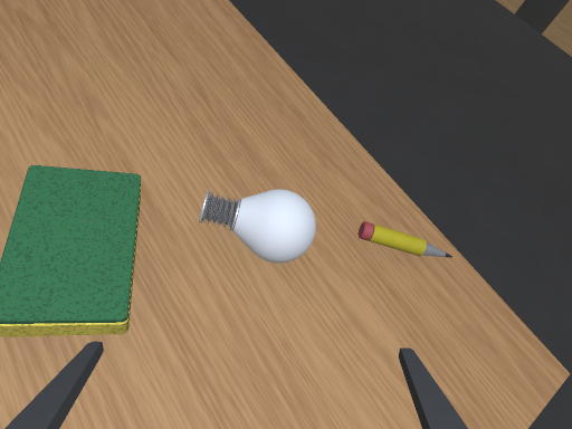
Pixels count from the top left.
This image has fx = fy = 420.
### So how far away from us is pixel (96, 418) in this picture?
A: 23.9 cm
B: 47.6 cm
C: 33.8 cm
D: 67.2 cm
A: 23.9 cm

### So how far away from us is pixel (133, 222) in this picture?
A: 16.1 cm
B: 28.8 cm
B: 28.8 cm

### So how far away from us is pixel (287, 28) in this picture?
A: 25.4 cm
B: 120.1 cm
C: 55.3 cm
C: 55.3 cm

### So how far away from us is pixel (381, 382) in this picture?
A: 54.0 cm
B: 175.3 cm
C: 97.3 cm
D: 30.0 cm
D: 30.0 cm

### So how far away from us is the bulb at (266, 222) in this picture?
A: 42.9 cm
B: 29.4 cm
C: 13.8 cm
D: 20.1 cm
B: 29.4 cm

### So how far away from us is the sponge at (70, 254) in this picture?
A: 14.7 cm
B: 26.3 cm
B: 26.3 cm

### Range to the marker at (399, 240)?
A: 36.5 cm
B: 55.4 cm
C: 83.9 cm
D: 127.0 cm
A: 36.5 cm

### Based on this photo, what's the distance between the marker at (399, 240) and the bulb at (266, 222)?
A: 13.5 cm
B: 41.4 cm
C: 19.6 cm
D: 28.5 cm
A: 13.5 cm

